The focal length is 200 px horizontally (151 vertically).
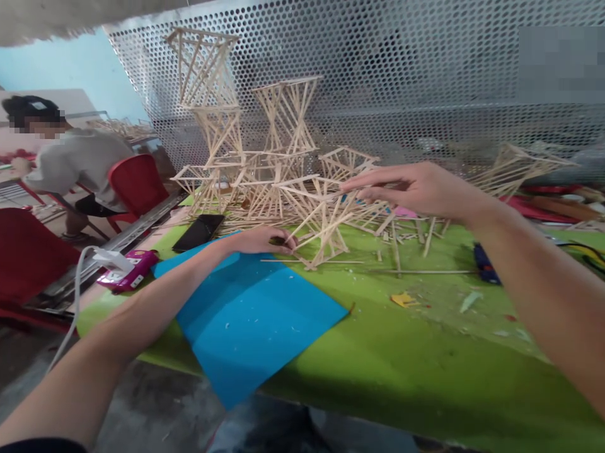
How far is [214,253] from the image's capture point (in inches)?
12.51

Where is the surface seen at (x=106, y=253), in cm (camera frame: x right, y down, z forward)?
(-31.9, 5.9, 26.3)

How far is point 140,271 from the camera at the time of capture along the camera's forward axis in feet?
1.024

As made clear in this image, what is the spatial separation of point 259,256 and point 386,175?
28.0 cm

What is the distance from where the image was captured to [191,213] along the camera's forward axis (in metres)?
0.501

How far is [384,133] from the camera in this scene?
683 mm

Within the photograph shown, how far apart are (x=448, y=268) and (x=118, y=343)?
1.740ft

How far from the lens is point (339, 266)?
0.396 meters

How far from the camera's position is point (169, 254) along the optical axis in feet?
1.246

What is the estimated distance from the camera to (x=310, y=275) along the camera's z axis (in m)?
0.367

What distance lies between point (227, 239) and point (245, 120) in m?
0.447

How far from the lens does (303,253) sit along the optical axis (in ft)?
1.377

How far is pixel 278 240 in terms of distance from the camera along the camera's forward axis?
43.2 cm

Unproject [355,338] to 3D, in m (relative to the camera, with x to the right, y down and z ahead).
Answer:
(0.067, 0.197, 0.282)

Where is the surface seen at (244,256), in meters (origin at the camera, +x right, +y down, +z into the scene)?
(-0.120, 0.083, 0.393)

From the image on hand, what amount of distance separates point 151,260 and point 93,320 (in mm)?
144

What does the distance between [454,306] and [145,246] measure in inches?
23.20

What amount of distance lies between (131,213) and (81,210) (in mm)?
451
